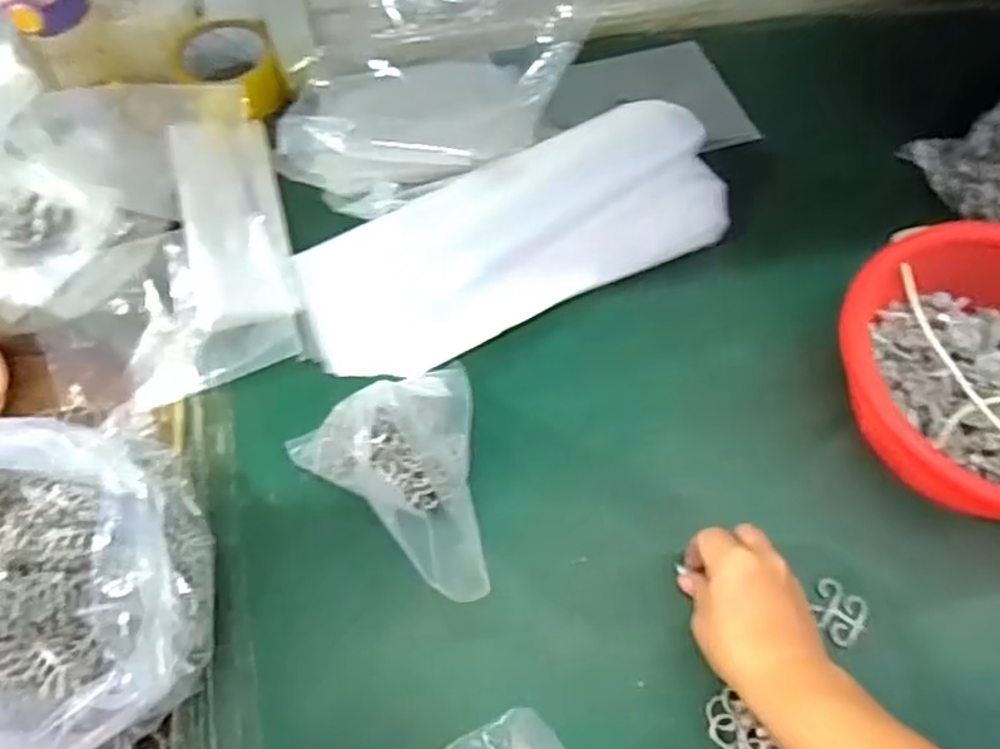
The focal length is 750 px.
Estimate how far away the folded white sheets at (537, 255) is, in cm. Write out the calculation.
Edges: (307, 337), (704, 162)
Real size ≈ 35.1 cm
Size in the image = √((704 − 307)² + (337 − 162)²) = 434 px
Depth = focal length × real size / size in the image = 750 × 35.1 / 434 = 60.7 cm
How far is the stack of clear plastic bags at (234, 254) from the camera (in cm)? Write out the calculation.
Edges: (220, 124), (252, 372)
Real size ≈ 21.4 cm
Size in the image = √((252 − 220)² + (372 − 124)²) = 250 px
Depth = focal length × real size / size in the image = 750 × 21.4 / 250 = 64.2 cm
